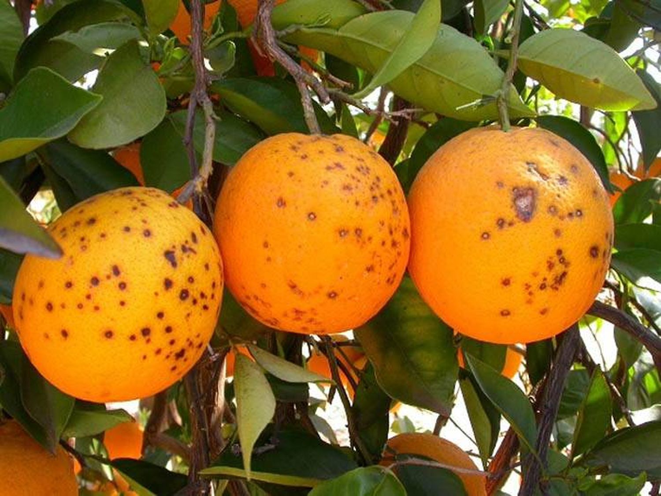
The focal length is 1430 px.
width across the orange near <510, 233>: 2.8 in
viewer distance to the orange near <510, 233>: 18.4 in
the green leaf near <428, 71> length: 3.8 in
